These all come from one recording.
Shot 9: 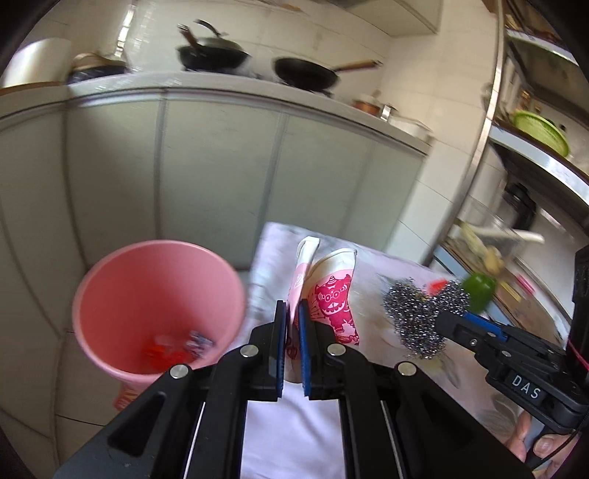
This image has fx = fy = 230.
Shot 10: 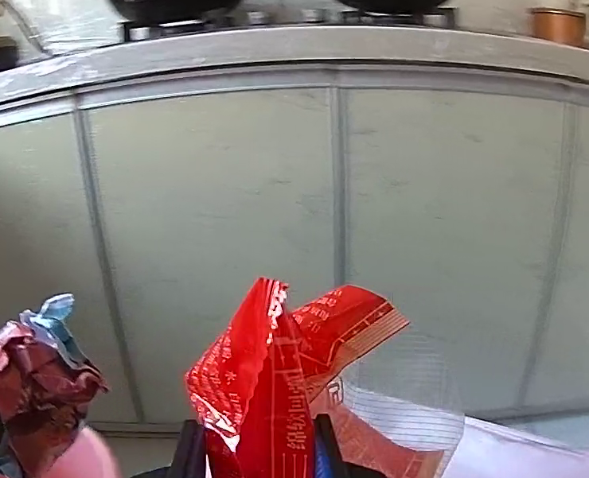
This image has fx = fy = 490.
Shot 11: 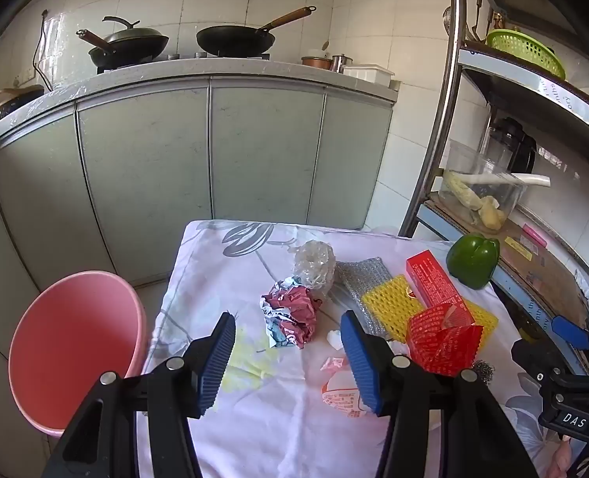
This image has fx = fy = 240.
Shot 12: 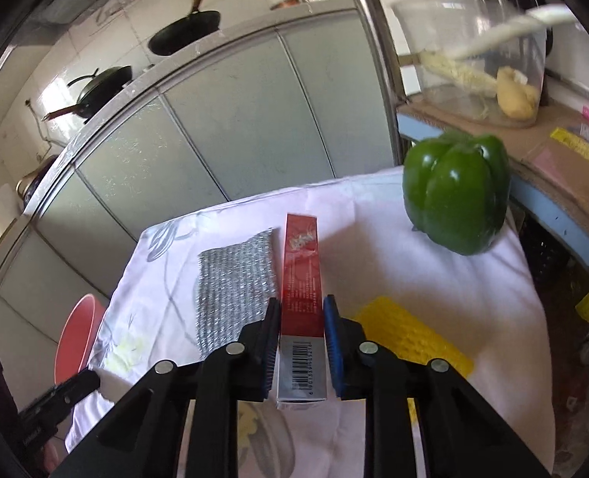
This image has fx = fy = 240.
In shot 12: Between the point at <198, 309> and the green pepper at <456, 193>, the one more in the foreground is the green pepper at <456, 193>.
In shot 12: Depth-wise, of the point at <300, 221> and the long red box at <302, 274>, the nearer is the long red box at <302, 274>.
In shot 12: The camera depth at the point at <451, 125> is 0.212 m.
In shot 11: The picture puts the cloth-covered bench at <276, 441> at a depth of 0.142 m.
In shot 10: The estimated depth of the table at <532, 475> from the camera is 0.287 m.
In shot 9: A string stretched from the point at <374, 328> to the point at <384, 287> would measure 0.105 m.
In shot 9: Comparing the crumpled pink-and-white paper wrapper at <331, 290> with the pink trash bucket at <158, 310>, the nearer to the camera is the crumpled pink-and-white paper wrapper.
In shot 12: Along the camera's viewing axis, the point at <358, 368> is 0.073 m out.
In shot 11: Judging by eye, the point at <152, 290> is 0.806 m from the camera.
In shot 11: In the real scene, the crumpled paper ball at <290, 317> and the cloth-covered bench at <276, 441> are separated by 0.110 m, point to point.
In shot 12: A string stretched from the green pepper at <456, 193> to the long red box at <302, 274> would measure 0.110 m.
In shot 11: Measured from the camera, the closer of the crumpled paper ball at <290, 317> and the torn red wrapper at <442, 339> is the torn red wrapper.
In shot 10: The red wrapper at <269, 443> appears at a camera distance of 0.100 m.
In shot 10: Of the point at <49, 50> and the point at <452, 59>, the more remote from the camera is the point at <49, 50>.
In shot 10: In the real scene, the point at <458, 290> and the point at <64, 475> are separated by 0.685 m, point to point.
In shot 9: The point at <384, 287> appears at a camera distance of 0.375 m.
